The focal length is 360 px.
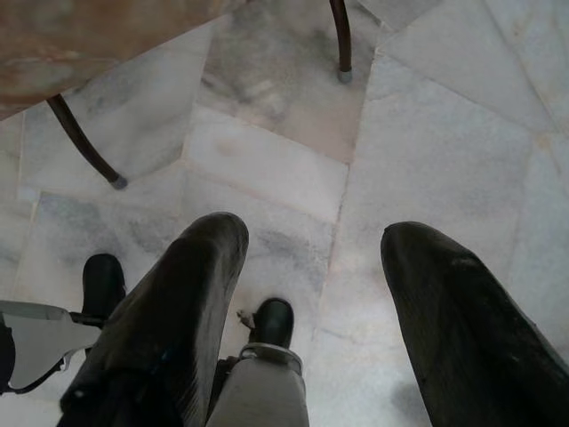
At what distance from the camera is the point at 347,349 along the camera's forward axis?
630 millimetres

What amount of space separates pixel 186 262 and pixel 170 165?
633mm

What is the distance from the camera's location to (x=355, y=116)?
670mm

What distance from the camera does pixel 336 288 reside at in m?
0.641

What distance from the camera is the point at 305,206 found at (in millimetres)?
656

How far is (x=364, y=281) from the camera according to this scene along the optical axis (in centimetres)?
64.1

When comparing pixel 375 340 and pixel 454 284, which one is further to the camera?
pixel 375 340

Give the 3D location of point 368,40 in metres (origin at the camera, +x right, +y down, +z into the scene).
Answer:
(0.163, -0.331, 0.683)

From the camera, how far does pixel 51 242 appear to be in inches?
25.75

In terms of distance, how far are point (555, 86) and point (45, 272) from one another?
1.019m

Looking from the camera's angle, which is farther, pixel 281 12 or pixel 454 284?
pixel 281 12

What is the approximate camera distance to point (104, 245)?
651 millimetres

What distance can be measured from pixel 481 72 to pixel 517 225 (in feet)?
0.981

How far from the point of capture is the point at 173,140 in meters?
0.669

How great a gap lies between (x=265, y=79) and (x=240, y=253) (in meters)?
0.635

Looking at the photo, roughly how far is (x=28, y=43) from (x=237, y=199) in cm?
37.9

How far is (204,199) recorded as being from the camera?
25.90 inches

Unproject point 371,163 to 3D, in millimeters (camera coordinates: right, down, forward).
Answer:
(161, -90, 662)

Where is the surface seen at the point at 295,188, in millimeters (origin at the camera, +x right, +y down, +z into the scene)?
(21, -43, 659)

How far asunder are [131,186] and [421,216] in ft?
1.771
